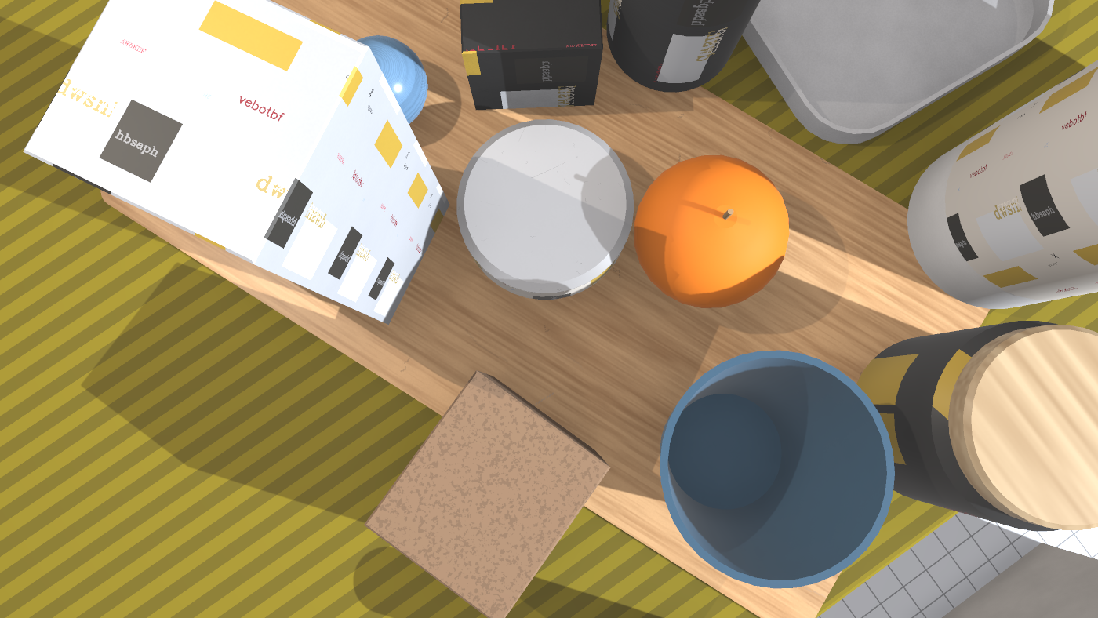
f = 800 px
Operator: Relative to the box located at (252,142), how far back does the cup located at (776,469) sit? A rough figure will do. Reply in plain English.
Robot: 174 mm farther.
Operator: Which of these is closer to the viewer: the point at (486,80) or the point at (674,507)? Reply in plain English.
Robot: That would be the point at (674,507).
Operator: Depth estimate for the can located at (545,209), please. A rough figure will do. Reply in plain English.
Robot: Somewhere near 381 mm.
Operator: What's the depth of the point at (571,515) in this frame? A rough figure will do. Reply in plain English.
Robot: It's 304 mm away.
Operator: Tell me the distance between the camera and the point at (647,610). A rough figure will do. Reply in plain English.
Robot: About 398 mm from the camera.
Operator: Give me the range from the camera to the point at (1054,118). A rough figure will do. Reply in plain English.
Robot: 299 mm from the camera.
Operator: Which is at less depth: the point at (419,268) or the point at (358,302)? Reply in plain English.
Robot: That's the point at (358,302).
